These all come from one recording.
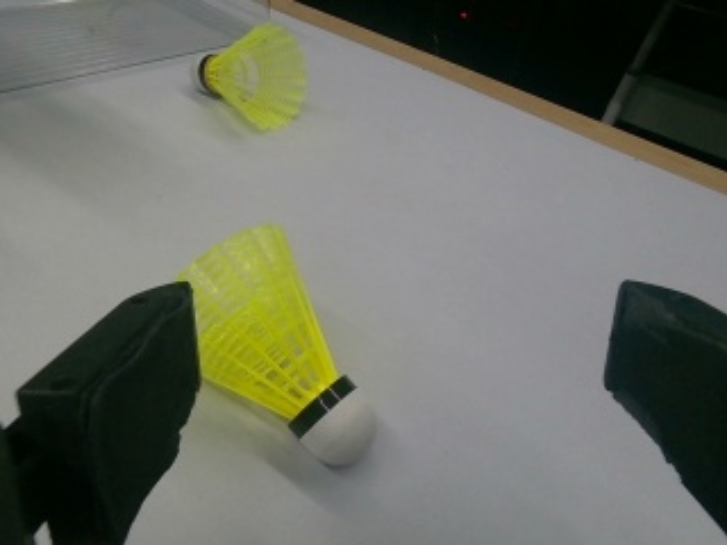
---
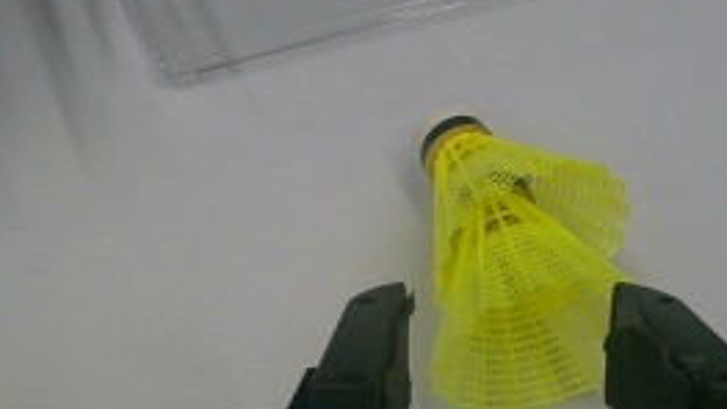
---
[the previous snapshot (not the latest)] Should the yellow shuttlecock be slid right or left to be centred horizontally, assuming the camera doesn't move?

Right.

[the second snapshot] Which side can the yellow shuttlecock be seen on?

Right.

